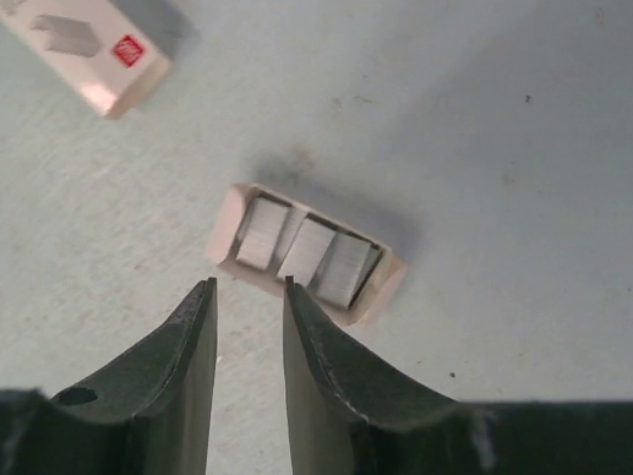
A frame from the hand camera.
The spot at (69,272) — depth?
21.3 centimetres
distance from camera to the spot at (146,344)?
9.5 centimetres
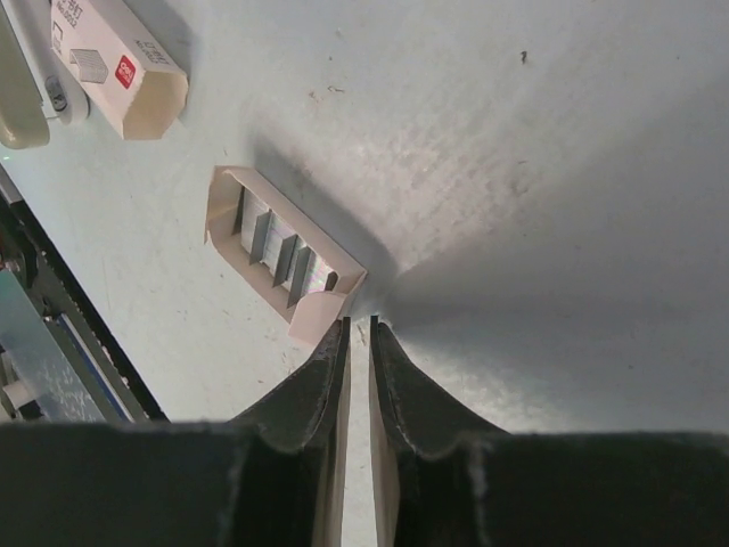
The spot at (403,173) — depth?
12.6 centimetres
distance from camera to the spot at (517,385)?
12.9 centimetres
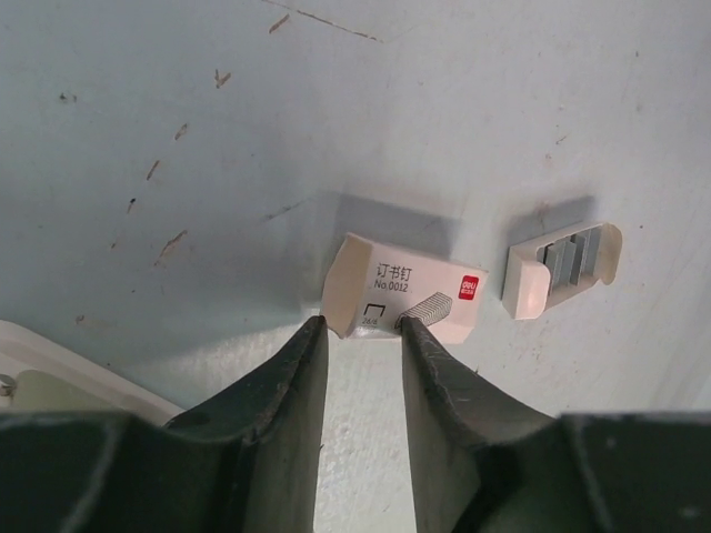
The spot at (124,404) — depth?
12.9 centimetres
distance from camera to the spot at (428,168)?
15.9 centimetres
